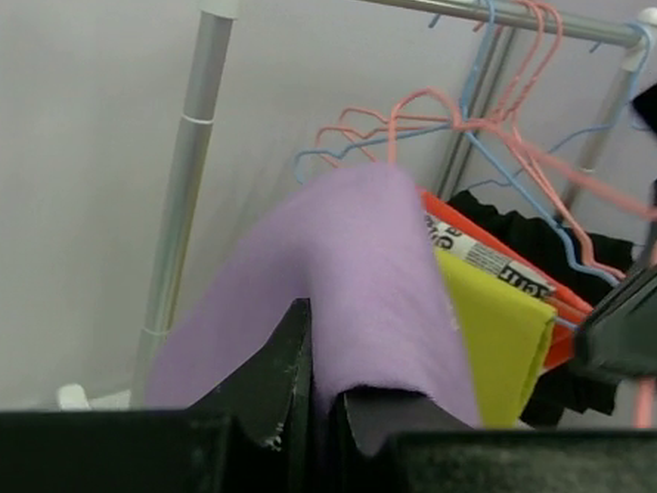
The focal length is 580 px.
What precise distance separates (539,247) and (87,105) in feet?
1.685

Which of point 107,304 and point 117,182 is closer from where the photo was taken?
point 117,182

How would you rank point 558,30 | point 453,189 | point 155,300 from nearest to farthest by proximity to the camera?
point 155,300 → point 558,30 → point 453,189

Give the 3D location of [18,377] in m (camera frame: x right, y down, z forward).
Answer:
(-0.356, 0.150, 0.652)

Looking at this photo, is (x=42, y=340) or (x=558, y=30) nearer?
(x=558, y=30)

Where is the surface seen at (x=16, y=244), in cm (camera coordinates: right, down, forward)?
(-31.6, -0.2, 57.5)

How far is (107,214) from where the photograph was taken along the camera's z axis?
62.3 centimetres

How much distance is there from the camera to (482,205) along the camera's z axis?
744 mm

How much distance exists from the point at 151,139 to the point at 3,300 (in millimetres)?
230

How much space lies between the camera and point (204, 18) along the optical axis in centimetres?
35.0

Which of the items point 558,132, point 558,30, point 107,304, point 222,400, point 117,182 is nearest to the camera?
point 222,400

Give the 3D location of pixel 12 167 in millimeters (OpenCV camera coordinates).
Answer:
(-299, -75, 535)

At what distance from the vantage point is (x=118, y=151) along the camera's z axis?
59.3cm

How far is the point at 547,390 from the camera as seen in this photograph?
2.232 ft

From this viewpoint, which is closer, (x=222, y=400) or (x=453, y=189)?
(x=222, y=400)

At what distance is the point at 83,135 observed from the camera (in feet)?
1.846

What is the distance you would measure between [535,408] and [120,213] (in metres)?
0.569

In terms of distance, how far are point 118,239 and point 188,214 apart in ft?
0.880

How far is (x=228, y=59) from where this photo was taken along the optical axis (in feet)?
2.031

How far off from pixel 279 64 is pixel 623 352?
562 millimetres

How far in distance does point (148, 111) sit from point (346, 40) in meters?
0.264

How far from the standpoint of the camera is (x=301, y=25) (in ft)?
2.153

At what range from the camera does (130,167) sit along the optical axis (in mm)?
612
